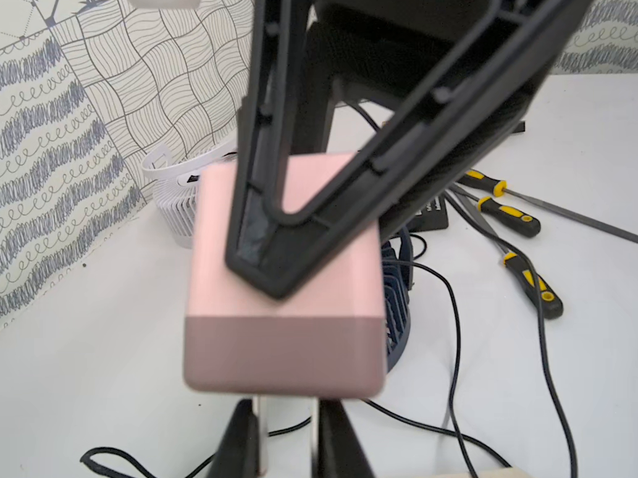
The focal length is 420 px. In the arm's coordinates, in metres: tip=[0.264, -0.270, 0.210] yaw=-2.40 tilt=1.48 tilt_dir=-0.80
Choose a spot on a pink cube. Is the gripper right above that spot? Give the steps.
Pink cube: at (281, 351)
Where the gripper would land: (289, 421)
Offset right in the picture ~ 0.009 m
Offset up in the picture ~ -0.004 m
Picture right, in the arm's axes = (cos(yaw), sin(yaw)) = (cos(-2.40), sin(-2.40)) = (-0.737, -0.675)
Picture up, in the arm's axes = (-sin(yaw), cos(yaw)) = (0.675, -0.737)
Move = offset right * picture right + offset up * picture up = 0.009 * (-0.737, -0.675) + (-0.004) * (0.675, -0.737) = (-0.009, -0.003) m
Goal = tip + move = (0.264, -0.270) + (-0.009, -0.003) = (0.255, -0.273) m
Length of the move = sqrt((-0.009)**2 + (-0.003)**2) = 0.009 m
Lined up (within 0.02 m)? 0.009 < 0.02, so yes
